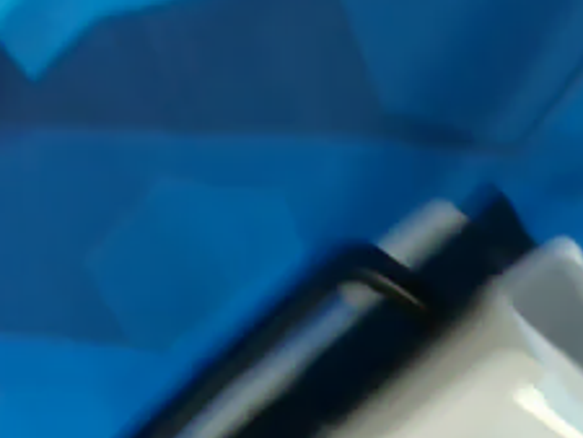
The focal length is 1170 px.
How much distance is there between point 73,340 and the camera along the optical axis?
488mm

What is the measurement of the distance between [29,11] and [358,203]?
13.8cm

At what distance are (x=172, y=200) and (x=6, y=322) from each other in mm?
81

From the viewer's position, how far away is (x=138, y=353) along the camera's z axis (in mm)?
496

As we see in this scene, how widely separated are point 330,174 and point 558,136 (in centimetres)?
9.4

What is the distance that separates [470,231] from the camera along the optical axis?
48.3 centimetres

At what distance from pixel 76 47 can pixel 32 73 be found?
0.018 meters

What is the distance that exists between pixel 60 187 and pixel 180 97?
0.184 ft

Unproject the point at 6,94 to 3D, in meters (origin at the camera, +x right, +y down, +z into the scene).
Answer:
(-0.097, -0.043, 0.437)

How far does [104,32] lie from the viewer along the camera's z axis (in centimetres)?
43.1

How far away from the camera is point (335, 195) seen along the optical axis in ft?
1.543

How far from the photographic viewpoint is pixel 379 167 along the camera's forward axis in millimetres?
466

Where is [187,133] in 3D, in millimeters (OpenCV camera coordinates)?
(-37, -31, 451)

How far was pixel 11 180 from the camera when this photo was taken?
45.3 cm

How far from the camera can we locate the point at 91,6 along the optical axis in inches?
16.75

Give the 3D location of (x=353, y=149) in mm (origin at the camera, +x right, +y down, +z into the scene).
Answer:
(24, -27, 461)

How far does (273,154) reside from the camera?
45.9 cm
